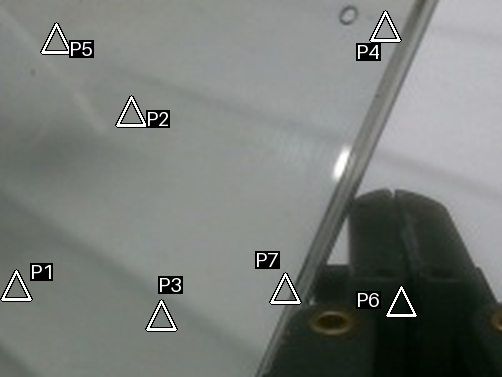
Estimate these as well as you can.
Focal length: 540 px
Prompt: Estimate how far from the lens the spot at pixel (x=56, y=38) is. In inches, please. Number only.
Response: 14.2

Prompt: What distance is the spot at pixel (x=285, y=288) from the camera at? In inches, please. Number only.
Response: 6.9

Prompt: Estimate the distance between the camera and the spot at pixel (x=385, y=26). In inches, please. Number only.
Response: 10.6

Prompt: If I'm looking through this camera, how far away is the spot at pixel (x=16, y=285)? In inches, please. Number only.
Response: 8.5

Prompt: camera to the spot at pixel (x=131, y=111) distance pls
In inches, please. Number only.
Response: 11.0

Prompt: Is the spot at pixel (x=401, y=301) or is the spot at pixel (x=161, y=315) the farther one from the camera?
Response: spot at pixel (x=161, y=315)

